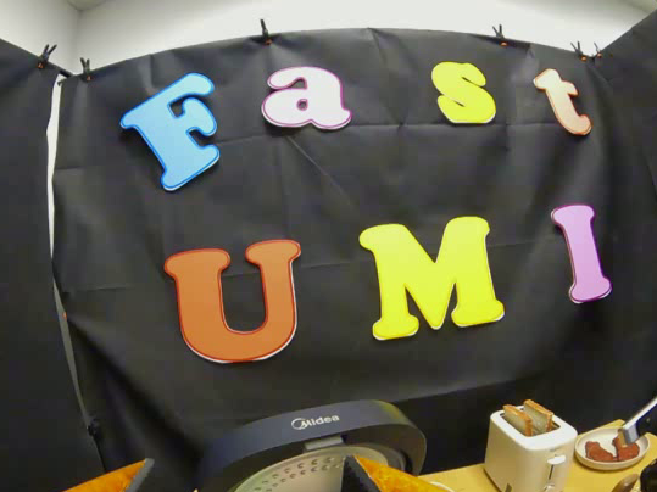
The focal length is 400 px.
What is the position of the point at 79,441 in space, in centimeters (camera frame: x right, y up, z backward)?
(-58.4, -52.5, -67.7)

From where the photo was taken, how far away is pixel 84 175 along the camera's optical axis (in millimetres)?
846

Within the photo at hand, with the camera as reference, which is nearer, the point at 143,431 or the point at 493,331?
the point at 143,431

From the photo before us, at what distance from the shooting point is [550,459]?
1.551 ft

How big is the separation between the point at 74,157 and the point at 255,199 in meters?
0.51

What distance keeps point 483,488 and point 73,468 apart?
926 mm

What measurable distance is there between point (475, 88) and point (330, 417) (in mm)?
1100

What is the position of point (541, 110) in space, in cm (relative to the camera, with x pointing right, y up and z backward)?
(66.7, 48.7, -99.4)

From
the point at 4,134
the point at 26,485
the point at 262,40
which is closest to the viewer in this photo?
the point at 26,485

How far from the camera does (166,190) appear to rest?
2.867ft

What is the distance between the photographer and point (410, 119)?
37.58 inches

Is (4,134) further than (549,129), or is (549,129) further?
(549,129)

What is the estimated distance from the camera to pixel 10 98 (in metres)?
0.67

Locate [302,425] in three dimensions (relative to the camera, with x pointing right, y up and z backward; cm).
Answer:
(-1.5, -14.9, -25.6)

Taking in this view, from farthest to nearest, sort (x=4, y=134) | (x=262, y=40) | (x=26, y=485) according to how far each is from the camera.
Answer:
1. (x=262, y=40)
2. (x=4, y=134)
3. (x=26, y=485)

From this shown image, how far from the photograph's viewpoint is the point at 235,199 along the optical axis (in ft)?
2.91

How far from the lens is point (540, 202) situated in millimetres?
955

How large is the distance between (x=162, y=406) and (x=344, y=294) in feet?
1.67

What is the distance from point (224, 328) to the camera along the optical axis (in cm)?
81.4

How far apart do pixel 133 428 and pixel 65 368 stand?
0.773 feet

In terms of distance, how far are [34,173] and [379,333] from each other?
95.1 centimetres

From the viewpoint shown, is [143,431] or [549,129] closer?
[143,431]

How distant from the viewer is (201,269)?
0.84m
